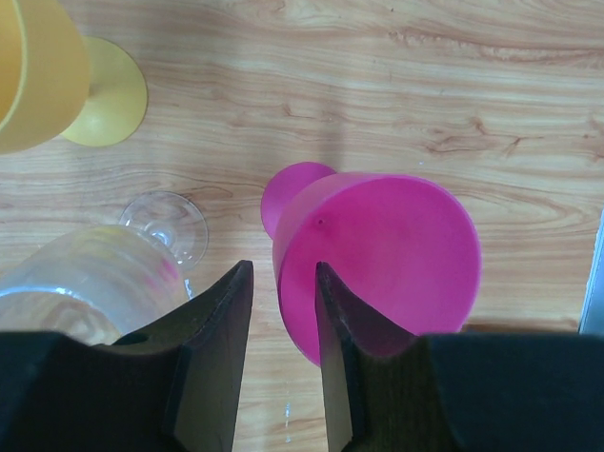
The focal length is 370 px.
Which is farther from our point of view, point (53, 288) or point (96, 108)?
point (96, 108)

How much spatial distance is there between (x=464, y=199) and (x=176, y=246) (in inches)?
9.61

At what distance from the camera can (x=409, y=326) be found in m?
0.168

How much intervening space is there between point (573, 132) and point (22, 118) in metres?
0.392

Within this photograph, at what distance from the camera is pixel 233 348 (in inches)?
4.23

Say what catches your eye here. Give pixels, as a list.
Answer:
- wine glass (378, 259)

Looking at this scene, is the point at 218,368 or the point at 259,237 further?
the point at 259,237

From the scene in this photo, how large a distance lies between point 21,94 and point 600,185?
427mm

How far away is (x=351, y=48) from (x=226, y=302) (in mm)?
244

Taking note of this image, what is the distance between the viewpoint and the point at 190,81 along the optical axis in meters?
0.267

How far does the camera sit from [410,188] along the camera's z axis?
0.150 meters

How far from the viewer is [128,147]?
27.0cm

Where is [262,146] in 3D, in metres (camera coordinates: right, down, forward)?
(-0.030, -0.062, 0.285)

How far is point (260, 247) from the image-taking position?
302 mm

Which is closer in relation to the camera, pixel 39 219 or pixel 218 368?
pixel 218 368

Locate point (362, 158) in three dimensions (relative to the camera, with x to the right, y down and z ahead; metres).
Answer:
(0.049, -0.055, 0.299)

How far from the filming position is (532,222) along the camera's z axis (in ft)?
1.103

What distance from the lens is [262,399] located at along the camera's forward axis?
33.2 cm
